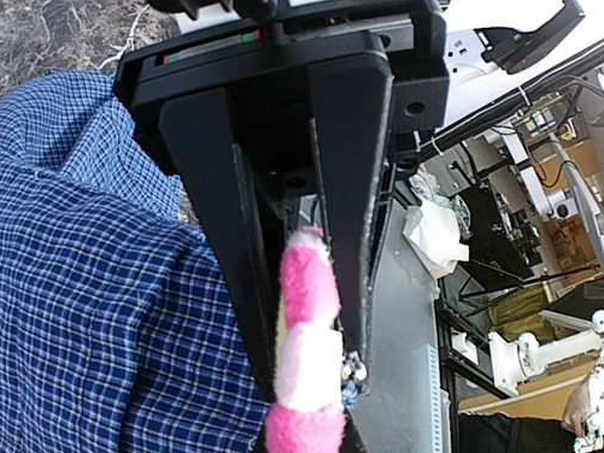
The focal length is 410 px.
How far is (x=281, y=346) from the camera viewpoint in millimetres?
75

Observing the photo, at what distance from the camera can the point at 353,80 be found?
9.6cm

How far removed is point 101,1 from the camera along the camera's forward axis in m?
0.455

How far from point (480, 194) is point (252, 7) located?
13.276 feet

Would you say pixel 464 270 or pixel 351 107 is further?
pixel 464 270

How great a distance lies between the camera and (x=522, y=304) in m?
3.530

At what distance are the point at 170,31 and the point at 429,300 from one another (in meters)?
0.715

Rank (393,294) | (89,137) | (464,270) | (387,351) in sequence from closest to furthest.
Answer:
(89,137) → (387,351) → (393,294) → (464,270)

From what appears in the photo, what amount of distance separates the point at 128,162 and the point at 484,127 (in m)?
0.648

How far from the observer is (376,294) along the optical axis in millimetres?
689

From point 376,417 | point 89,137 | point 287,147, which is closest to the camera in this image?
point 287,147

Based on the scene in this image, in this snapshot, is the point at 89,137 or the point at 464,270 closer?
the point at 89,137

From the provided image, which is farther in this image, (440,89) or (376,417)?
(376,417)

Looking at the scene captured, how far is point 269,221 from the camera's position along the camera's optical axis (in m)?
0.114

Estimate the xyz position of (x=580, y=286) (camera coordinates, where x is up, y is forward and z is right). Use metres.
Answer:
(-0.482, 2.695, 2.157)

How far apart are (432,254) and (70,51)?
0.753 metres

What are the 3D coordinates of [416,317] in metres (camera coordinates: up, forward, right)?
(-0.177, 0.771, 0.222)

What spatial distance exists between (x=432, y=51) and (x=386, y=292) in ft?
2.096

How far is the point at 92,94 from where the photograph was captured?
1.131 ft

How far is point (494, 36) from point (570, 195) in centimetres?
47.5

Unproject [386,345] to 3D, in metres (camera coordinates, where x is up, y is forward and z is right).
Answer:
(-0.194, 0.651, 0.138)

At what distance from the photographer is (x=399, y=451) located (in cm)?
56.6

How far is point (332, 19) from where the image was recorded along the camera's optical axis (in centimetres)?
11.0
